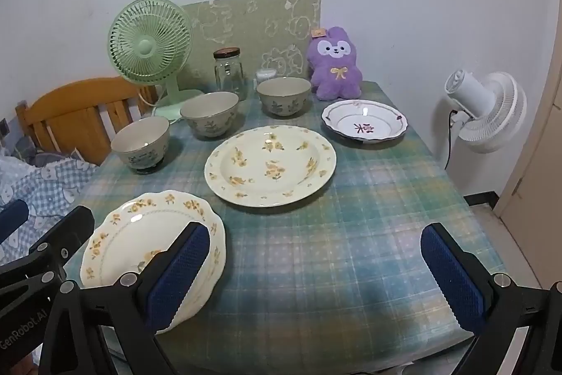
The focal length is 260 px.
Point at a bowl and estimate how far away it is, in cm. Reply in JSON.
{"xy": [283, 96], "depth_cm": 50.7}
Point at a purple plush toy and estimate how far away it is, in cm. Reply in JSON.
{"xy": [331, 54], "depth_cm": 63.3}
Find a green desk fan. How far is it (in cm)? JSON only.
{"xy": [149, 48], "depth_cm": 43.8}
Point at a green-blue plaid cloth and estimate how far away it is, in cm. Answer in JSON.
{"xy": [326, 285], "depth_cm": 25.4}
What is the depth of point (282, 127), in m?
0.473
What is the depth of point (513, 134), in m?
0.576
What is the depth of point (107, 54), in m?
0.617
